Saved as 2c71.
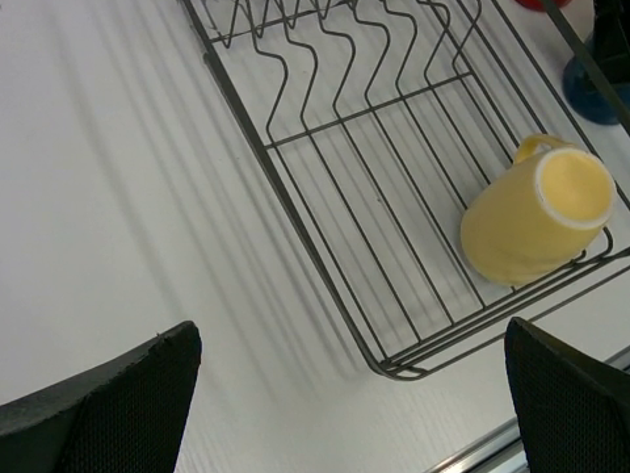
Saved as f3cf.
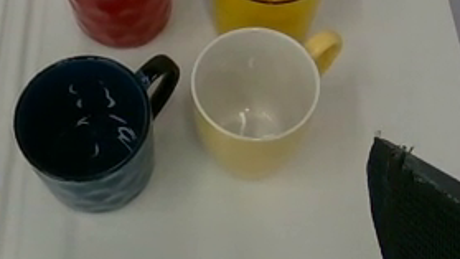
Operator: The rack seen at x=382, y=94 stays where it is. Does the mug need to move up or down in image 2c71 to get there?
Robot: Up
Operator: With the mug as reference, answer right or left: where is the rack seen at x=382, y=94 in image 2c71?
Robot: Left
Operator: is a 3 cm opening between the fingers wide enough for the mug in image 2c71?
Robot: No
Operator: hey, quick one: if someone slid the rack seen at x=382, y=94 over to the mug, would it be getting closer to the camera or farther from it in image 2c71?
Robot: Closer
